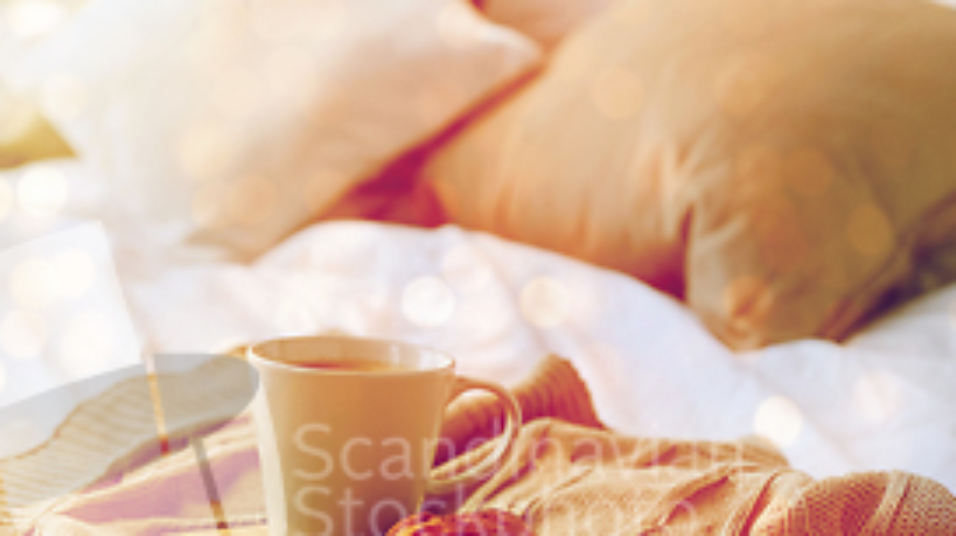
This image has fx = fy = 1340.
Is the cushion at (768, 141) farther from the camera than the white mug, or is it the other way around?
the cushion
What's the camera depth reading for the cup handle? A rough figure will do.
0.66m
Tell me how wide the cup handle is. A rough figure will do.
0.04m
